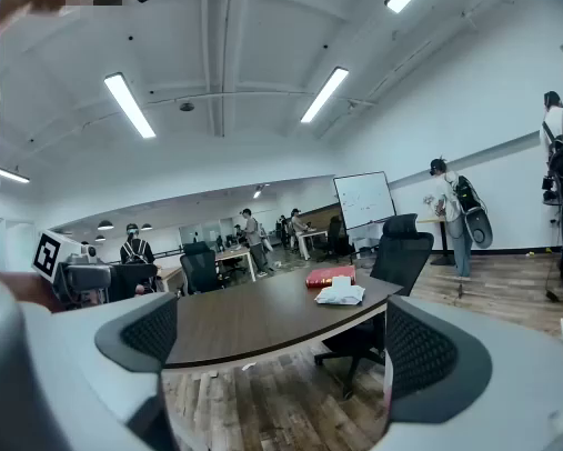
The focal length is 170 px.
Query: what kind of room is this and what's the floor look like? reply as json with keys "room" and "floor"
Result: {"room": "open office or workshop", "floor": "wood planks"}
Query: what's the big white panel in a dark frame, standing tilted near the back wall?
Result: a whiteboard
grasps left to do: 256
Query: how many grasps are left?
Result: 256 grasps
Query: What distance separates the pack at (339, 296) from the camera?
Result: Its depth is about 69 cm.
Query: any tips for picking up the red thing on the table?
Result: lift the white stuff lying against it out of the way first, then grip the red thing firmly by its sides.
